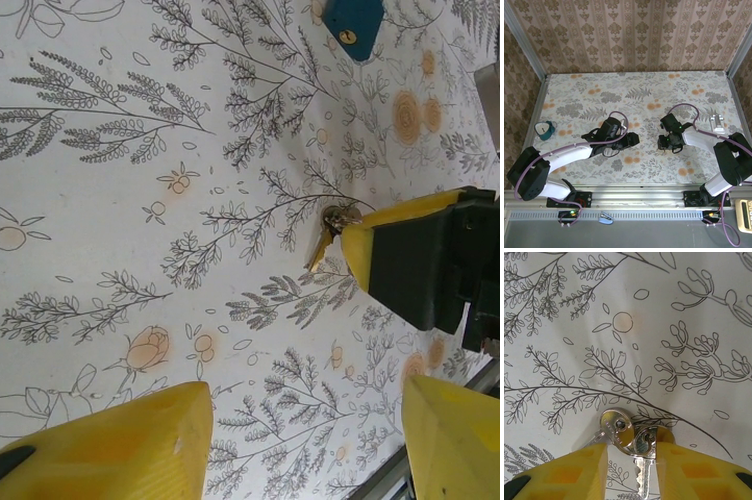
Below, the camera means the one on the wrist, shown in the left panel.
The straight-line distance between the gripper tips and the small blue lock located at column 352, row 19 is 213mm.
